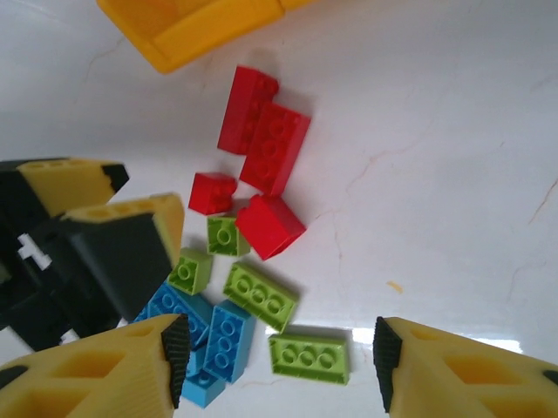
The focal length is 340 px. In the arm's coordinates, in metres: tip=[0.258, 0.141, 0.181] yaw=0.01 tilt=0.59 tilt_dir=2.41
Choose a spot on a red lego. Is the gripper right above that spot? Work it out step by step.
Red lego: at (255, 89)
Going straight down, the gripper lands at: (385, 238)
Error right in the picture ≈ -0.090 m
Error up in the picture ≈ 0.107 m
Picture right, in the arm's axes = (cos(yaw), sin(yaw)) = (cos(0.01), sin(0.01)) = (1.000, 0.010)
Picture up, in the arm's axes = (-sin(yaw), cos(yaw)) = (-0.010, 1.000)
Move = error right * picture right + error up * picture up = -0.090 * (1.000, 0.010) + 0.107 * (-0.010, 1.000) = (-0.091, 0.106) m
Goal = tip + move = (0.258, 0.141) + (-0.091, 0.106) = (0.167, 0.247) m
Distance to move = sqrt((-0.091)^2 + 0.106^2) = 0.140 m
Lined up (within 0.02 m)? 0.140 >= 0.02, so no
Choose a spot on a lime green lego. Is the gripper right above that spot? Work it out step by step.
Lime green lego: at (256, 293)
Going straight down, the gripper lands at: (385, 238)
Error right in the picture ≈ -0.103 m
Error up in the picture ≈ -0.054 m
Picture right, in the arm's axes = (cos(yaw), sin(yaw)) = (cos(0.01), sin(0.01)) = (1.000, 0.010)
Picture up, in the arm's axes = (-sin(yaw), cos(yaw)) = (-0.010, 1.000)
Move = error right * picture right + error up * picture up = -0.103 * (1.000, 0.010) + (-0.054) * (-0.010, 1.000) = (-0.102, -0.055) m
Goal = tip + move = (0.258, 0.141) + (-0.102, -0.055) = (0.156, 0.086) m
Distance to move = sqrt((-0.102)^2 + (-0.055)^2) = 0.116 m
Lined up (within 0.02 m)? 0.116 >= 0.02, so no
